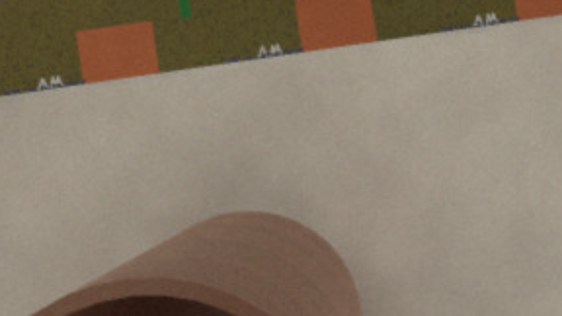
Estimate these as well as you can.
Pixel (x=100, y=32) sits 100.6 cm from the camera.
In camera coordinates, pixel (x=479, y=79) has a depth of 20.6 cm.
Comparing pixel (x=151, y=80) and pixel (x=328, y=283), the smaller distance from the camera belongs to pixel (x=328, y=283).
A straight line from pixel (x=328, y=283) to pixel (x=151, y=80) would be 8.7 cm long.
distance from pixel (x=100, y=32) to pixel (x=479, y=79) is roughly 86.9 cm
